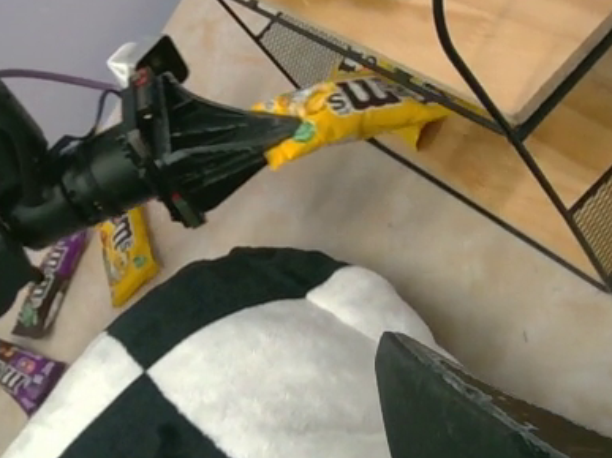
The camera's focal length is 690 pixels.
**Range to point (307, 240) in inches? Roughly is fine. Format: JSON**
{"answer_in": 21}

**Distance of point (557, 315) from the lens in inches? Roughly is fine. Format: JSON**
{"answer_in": 16}

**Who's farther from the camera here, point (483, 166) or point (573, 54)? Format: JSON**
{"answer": "point (483, 166)"}

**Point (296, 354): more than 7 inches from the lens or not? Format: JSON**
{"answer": true}

